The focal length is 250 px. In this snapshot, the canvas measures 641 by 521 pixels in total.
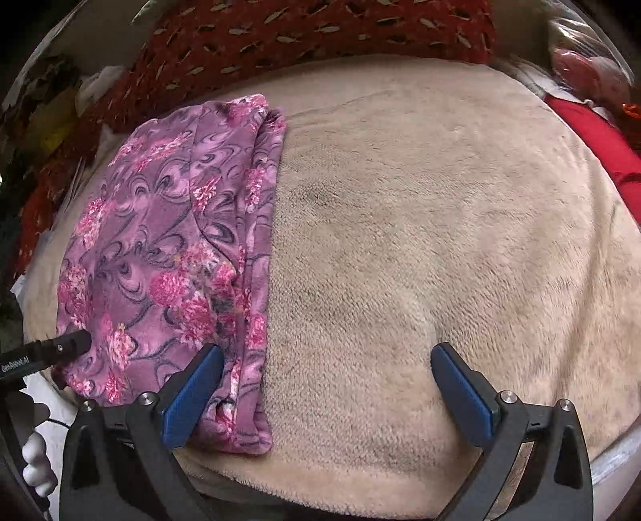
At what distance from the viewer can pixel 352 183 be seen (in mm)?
176

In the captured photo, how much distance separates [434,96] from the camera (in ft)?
0.690

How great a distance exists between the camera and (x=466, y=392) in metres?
0.076

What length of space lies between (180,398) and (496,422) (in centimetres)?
11.1

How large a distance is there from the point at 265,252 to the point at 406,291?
9.1 centimetres

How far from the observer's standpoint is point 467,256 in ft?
0.418

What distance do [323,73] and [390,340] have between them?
37.8 centimetres

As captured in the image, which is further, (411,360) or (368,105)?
(368,105)

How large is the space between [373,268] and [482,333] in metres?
0.073

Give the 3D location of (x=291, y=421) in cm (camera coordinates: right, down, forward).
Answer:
(-1.7, 7.8, 11.4)

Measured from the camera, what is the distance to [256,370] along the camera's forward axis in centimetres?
12.3

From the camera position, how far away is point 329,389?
118 mm

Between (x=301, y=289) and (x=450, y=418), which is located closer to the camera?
(x=450, y=418)

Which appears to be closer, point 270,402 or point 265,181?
point 270,402

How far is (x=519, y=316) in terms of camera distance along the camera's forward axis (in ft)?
0.344

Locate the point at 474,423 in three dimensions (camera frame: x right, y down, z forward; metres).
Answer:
(0.055, 0.055, 0.066)

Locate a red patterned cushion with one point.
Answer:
[301,36]

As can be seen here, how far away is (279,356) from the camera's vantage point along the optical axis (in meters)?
0.133
